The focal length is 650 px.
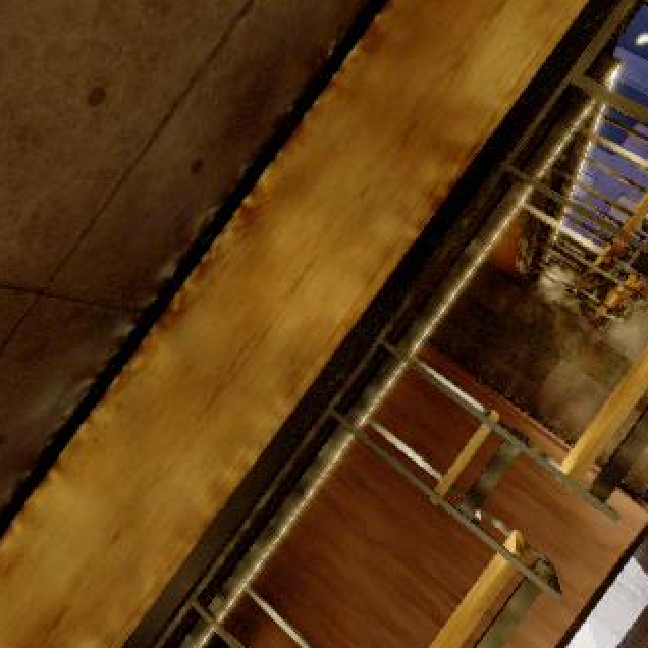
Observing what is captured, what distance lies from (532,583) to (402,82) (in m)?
2.37

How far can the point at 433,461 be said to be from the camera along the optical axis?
551cm

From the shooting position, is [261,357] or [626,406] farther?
[261,357]

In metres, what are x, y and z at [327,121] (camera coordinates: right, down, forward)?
(0.01, -1.03, 3.17)

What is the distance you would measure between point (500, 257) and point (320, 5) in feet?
20.1

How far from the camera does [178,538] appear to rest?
319cm

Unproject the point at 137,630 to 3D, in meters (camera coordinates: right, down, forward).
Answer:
(-0.85, 1.38, 3.15)

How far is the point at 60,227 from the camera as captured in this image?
2.37m

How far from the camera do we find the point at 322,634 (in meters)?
5.64

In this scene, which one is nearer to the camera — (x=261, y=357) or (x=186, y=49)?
(x=186, y=49)

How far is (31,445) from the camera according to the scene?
3.21 meters

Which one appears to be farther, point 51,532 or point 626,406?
point 51,532

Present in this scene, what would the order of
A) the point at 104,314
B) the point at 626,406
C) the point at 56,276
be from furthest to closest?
the point at 104,314 > the point at 626,406 > the point at 56,276

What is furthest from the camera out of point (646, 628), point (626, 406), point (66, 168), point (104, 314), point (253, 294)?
point (646, 628)

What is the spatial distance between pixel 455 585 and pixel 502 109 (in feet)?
12.8

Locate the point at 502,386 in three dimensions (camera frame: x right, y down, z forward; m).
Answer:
(2.47, 0.81, 9.26)

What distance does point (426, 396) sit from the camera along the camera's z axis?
18.3 feet

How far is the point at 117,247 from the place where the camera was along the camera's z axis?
2.73 m

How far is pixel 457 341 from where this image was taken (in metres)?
9.47

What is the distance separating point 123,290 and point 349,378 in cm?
112

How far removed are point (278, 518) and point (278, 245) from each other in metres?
1.35

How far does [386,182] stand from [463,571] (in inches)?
141

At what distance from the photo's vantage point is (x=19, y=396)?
2.86 m
